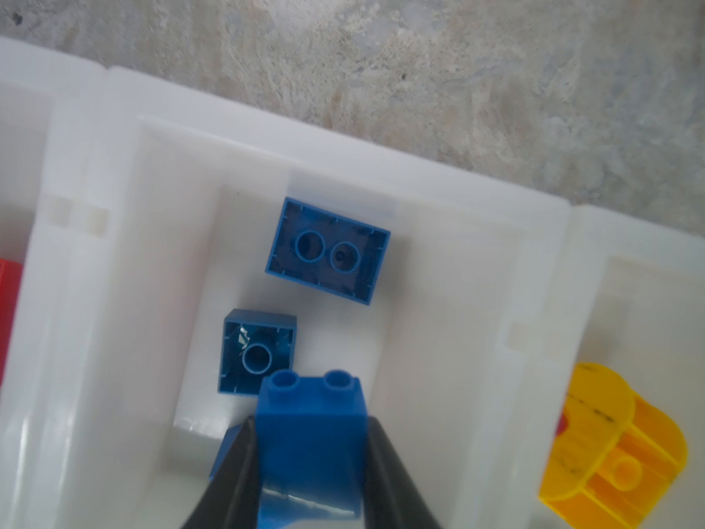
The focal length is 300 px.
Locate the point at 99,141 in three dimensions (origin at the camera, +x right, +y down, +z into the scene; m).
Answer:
(-0.061, -0.028, 0.064)

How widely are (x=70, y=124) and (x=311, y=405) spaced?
3.57 inches

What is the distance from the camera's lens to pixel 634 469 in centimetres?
13.7

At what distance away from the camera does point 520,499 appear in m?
0.087

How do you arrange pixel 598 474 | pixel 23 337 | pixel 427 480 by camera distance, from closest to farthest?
pixel 23 337 → pixel 427 480 → pixel 598 474

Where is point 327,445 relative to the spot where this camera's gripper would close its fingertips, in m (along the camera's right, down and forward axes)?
(0.007, -0.003, -0.011)

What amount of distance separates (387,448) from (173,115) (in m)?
0.094

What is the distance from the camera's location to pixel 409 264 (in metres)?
0.154

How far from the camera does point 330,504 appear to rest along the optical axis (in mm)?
85

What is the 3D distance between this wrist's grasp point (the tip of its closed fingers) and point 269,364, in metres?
0.043

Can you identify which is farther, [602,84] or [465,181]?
[602,84]

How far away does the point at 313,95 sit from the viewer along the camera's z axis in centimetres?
14.8

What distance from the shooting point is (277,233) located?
12.3 centimetres

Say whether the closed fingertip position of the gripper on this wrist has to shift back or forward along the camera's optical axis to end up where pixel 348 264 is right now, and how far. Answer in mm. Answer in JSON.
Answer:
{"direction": "forward", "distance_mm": 40}

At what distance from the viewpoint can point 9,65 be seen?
0.060m

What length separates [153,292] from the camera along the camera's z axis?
0.090 meters

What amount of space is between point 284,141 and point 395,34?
0.120m

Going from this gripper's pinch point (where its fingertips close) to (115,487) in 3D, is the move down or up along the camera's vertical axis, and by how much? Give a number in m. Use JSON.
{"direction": "down", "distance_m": 0.024}

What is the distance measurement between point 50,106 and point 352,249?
10.6cm

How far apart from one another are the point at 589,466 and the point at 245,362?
14.5cm

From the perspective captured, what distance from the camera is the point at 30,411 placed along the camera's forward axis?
0.214 ft

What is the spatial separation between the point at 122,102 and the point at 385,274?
0.124 m

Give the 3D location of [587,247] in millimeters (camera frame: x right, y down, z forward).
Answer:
(59, -4, 85)

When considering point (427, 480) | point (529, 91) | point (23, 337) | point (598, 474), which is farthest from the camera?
point (529, 91)

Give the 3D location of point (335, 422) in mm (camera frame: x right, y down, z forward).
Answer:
(-5, 40, 81)

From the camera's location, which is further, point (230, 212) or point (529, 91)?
point (529, 91)
